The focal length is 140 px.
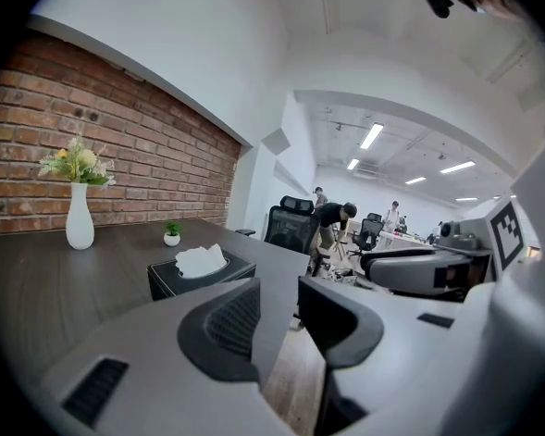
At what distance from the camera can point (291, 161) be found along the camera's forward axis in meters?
2.153

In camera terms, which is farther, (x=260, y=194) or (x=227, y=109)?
(x=260, y=194)

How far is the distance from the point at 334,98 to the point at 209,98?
1174 millimetres

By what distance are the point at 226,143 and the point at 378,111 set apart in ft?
4.945

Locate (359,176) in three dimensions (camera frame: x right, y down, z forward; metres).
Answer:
(3.069, -1.469, 4.294)

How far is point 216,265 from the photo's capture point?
0.283 metres

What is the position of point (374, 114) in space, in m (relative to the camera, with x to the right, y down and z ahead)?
(1.970, -2.032, 1.930)

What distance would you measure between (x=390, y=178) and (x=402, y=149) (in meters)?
1.598

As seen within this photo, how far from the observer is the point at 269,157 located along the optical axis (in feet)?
4.505

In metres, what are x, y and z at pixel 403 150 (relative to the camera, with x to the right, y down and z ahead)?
(3.478, -1.787, 2.586)

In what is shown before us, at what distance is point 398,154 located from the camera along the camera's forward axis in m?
2.854

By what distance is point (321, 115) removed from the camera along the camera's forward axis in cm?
250.8

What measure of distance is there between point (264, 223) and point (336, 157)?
14.040ft

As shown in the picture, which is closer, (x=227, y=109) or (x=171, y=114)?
(x=171, y=114)

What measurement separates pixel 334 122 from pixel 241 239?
10.885 ft

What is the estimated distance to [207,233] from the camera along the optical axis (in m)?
0.725

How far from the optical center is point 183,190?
799 mm

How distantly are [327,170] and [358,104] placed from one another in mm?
3919

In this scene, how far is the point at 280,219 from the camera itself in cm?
142.0

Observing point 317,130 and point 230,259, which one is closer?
point 230,259

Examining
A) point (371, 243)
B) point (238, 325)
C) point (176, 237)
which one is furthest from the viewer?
point (371, 243)

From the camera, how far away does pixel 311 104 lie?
225.7cm

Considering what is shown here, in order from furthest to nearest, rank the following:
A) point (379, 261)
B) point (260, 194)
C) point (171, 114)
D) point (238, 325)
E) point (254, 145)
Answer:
point (260, 194)
point (254, 145)
point (171, 114)
point (379, 261)
point (238, 325)
